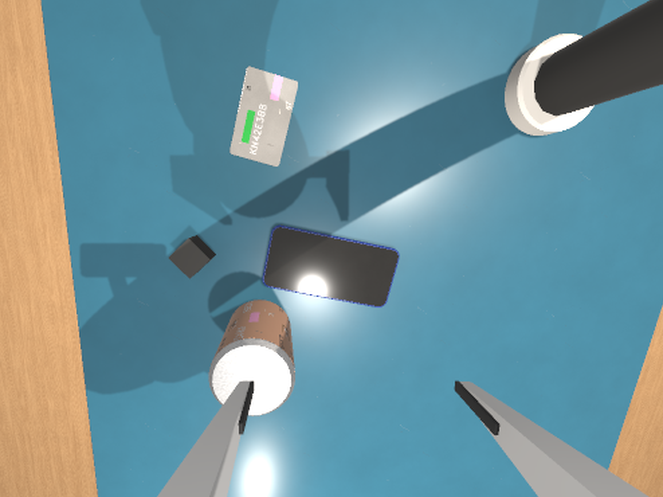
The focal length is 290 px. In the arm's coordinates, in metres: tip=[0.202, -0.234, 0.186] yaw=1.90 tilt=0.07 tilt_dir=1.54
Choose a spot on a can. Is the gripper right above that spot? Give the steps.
Can: at (255, 356)
Spot straight below the gripper: (312, 284)
Gap right in the image ≈ -0.058 m
Gap up in the image ≈ -0.032 m
Image right, in the arm's axes = (cos(yaw), sin(yaw)) = (cos(1.90), sin(1.90)) = (-0.323, 0.946)
Image up, in the arm's axes = (-sin(yaw), cos(yaw)) = (-0.946, -0.323)
Move = gap right * image right + gap up * image up = -0.058 * (-0.323, 0.946) + (-0.032) * (-0.946, -0.323) = (0.049, -0.045) m
Goal = tip + move = (0.202, -0.234) + (0.049, -0.045) = (0.251, -0.279) m
Length of the move = sqrt(0.049^2 + (-0.045)^2) = 0.067 m
Lined up (within 0.02 m)? 0.067 >= 0.02, so no
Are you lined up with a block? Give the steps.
Block: at (192, 255)
Spot straight below the gripper: (312, 284)
Gap right in the image ≈ -0.127 m
Gap up in the image ≈ 0.040 m
Image right, in the arm's axes = (cos(yaw), sin(yaw)) = (cos(1.90), sin(1.90)) = (-0.323, 0.946)
Image up, in the arm's axes = (-sin(yaw), cos(yaw)) = (-0.946, -0.323)
Move = gap right * image right + gap up * image up = -0.127 * (-0.323, 0.946) + 0.040 * (-0.946, -0.323) = (0.003, -0.133) m
Goal = tip + move = (0.202, -0.234) + (0.003, -0.133) = (0.205, -0.367) m
Length of the move = sqrt(0.003^2 + (-0.133)^2) = 0.133 m
Lined up (within 0.02 m)? 0.133 >= 0.02, so no
